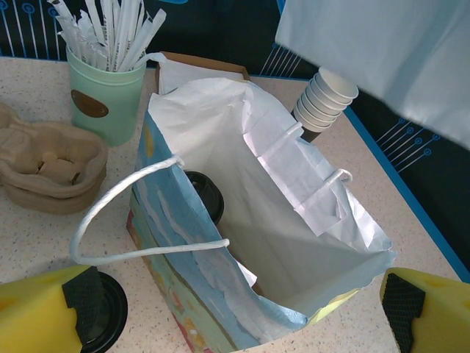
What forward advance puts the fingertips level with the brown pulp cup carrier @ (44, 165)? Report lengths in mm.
approximately 269 mm
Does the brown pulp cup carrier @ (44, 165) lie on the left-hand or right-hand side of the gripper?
left
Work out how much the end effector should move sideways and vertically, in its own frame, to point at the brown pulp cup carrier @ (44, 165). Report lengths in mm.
259 mm left / 86 mm down
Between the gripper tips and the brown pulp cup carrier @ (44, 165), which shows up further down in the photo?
the gripper tips
